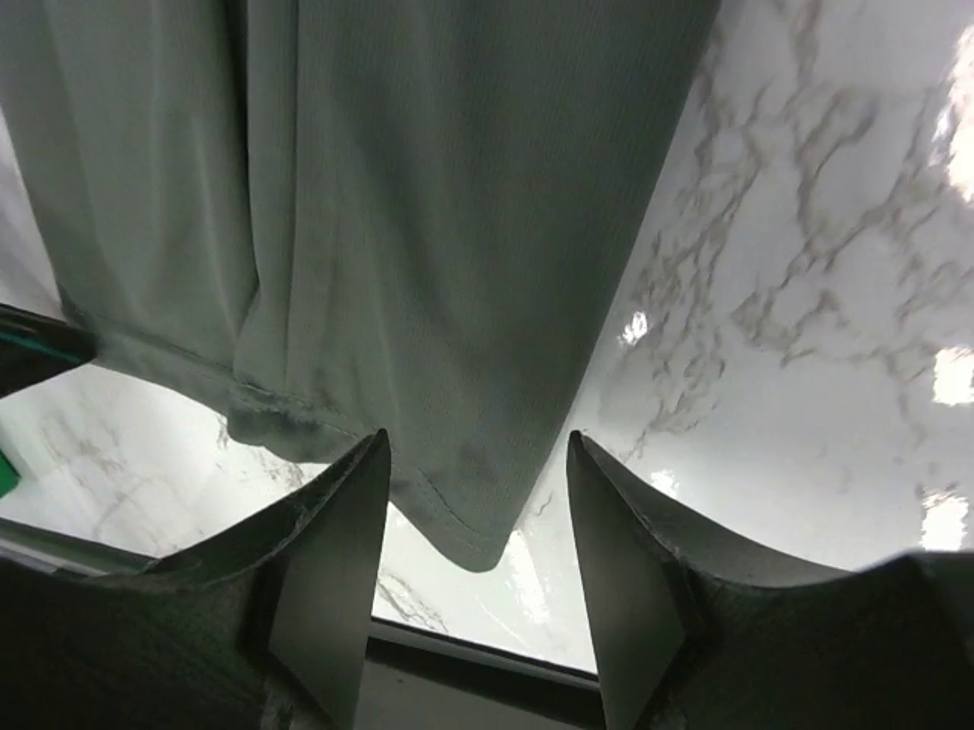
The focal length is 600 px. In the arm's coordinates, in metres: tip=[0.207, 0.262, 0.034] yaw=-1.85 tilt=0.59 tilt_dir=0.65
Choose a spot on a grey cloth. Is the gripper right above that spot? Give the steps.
Grey cloth: at (332, 219)
Where the gripper would land: (511, 408)
Error right in the image ≈ -0.055 m
Error up in the image ≈ 0.046 m
Image right, in the arm's axes = (cos(yaw), sin(yaw)) = (cos(-1.85), sin(-1.85)) = (-0.276, -0.961)
Image up, in the arm's axes = (-sin(yaw), cos(yaw)) = (0.961, -0.276)
Move = error right × image right + error up × image up = -0.055 × (-0.276, -0.961) + 0.046 × (0.961, -0.276) = (0.059, 0.040) m
Target = tip + move = (0.207, 0.262) + (0.059, 0.040) = (0.266, 0.302) m
Distance to move = √(0.059² + 0.040²) = 0.071 m
Lined up (within 0.02 m)? 0.071 ≥ 0.02, so no
